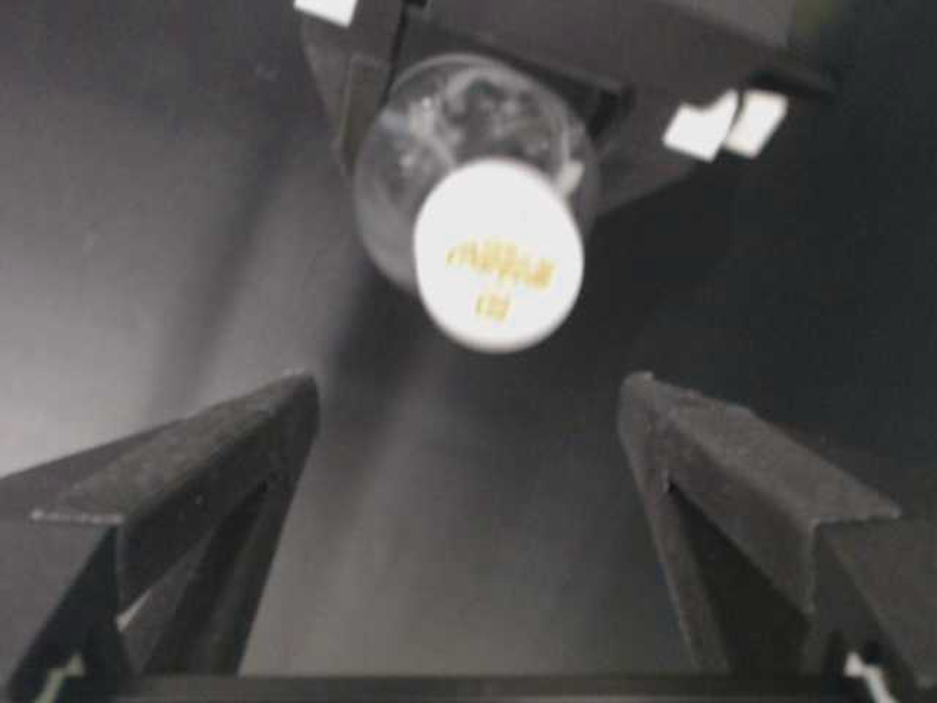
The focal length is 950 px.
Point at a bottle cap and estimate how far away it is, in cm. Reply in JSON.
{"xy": [499, 255], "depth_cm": 16.9}
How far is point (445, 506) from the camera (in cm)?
39.8
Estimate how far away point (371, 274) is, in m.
0.37
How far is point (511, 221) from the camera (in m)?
0.17
